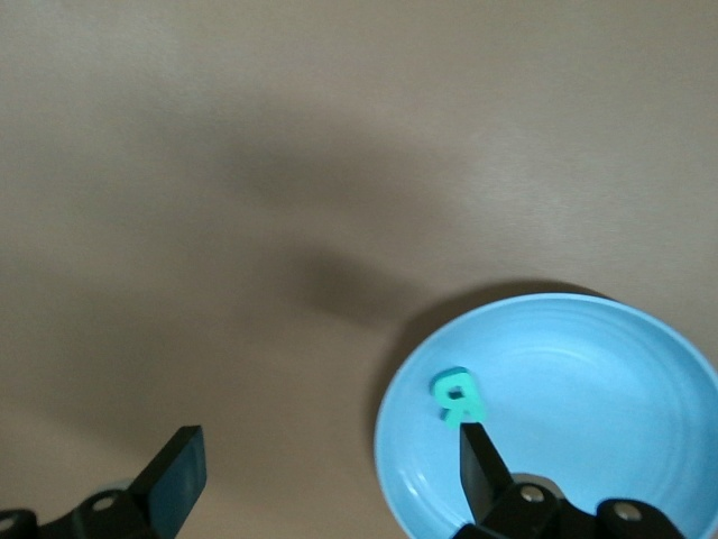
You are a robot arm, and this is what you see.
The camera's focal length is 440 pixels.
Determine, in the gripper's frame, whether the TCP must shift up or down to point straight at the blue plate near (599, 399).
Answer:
Move the gripper down.
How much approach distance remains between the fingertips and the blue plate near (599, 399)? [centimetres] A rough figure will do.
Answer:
9 centimetres forward.
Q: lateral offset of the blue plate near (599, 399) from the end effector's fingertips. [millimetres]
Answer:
It's 153 millimetres to the right.
